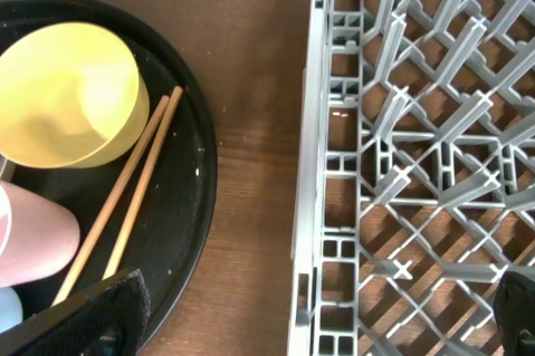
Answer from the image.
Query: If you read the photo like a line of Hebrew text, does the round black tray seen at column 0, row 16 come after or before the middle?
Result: after
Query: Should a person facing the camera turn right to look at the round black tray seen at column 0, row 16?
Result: yes
